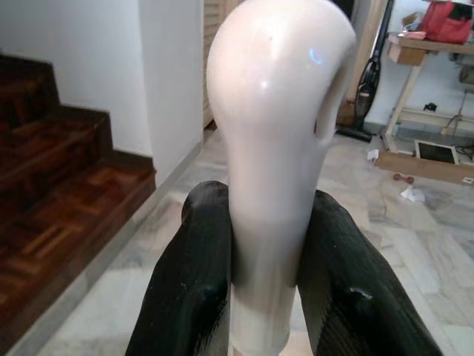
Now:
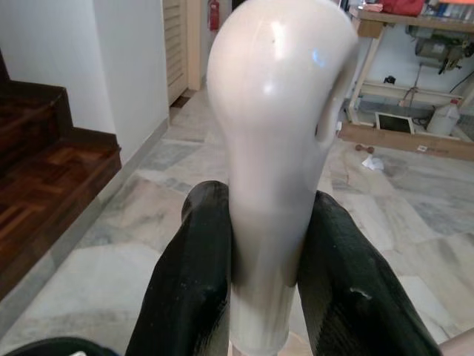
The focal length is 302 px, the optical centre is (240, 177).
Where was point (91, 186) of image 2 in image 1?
[126, 208]
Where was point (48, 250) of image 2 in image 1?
[83, 271]
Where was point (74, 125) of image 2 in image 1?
[114, 147]
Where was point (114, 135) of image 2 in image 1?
[151, 158]
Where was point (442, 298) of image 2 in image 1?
out of view
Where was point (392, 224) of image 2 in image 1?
[436, 263]
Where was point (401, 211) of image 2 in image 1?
[446, 248]
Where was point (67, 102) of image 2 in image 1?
[109, 125]
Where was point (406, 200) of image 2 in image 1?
[452, 237]
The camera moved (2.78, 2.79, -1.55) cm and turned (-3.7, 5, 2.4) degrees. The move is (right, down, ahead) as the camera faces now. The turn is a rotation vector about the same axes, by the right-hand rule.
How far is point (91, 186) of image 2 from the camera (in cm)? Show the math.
In image 1: (126, 208)
Lens distortion: small
Without the rotation = (126, 208) rotated by (3.7, -5, -2.4) degrees = (97, 195)
Disparity in y = 195 - 186 = 9 px, too small to triangulate
Depth by eye ~ 100.0 cm
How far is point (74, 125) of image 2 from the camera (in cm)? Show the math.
In image 1: (114, 147)
Lens distortion: small
Without the rotation = (114, 147) rotated by (3.7, -5, -2.4) degrees = (79, 132)
Disparity in y = 132 - 125 = 7 px, too small to triangulate
Depth by eye ~ 112.1 cm
